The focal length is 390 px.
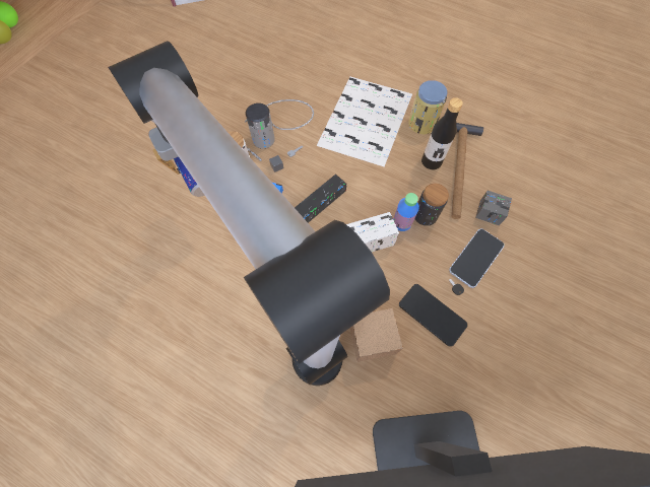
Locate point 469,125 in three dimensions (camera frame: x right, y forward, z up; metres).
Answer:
(0.428, 1.145, 0.350)

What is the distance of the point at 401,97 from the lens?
1222mm

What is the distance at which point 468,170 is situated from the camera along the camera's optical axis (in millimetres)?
1111

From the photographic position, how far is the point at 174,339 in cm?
92.0

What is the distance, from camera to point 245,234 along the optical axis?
363 millimetres

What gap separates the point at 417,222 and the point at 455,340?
0.316 metres

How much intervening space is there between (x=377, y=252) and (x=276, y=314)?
0.741 metres

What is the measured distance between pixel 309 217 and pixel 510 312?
553 mm

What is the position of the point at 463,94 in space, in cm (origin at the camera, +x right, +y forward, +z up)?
(43.9, 122.7, 47.1)

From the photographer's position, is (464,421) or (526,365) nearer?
(464,421)

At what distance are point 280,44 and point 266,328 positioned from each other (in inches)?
38.08

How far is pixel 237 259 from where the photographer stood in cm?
100.3

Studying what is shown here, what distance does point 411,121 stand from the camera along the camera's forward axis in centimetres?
114.4

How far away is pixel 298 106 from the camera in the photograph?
3.971 ft

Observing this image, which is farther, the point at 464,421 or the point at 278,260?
the point at 464,421

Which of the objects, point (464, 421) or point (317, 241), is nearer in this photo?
point (317, 241)

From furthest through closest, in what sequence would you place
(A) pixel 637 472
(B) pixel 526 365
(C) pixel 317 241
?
(B) pixel 526 365, (A) pixel 637 472, (C) pixel 317 241

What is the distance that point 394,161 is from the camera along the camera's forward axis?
112.4 centimetres

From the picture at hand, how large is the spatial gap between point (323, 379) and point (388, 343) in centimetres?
16.4

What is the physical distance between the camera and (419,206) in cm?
98.3

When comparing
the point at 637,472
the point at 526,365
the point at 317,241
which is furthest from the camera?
the point at 526,365

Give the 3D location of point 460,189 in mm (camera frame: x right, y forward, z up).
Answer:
(370, 1057, 148)

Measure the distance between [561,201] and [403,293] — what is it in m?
0.527
